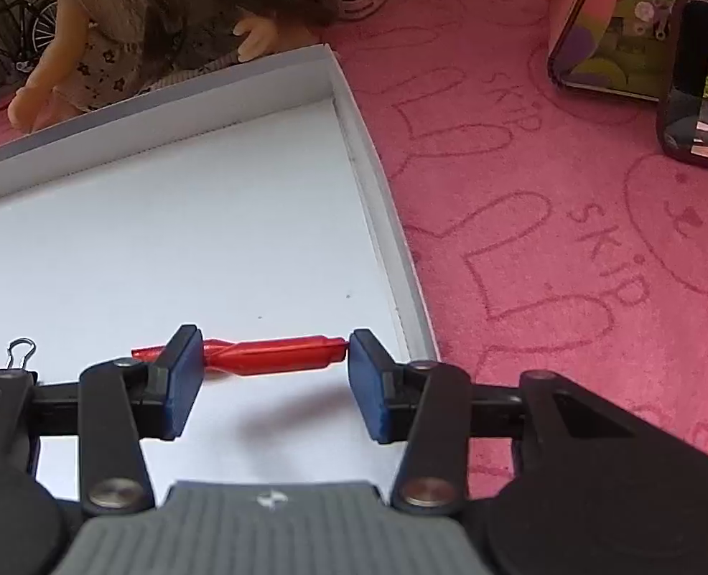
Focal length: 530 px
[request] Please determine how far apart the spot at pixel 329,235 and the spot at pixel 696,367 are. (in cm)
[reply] 15.9 cm
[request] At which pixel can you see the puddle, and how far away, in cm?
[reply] I don't see the puddle anywhere in the frame.
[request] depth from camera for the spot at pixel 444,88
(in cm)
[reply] 27.3 cm
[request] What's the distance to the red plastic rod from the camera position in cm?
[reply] 16.7 cm
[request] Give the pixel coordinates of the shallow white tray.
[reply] 368,160
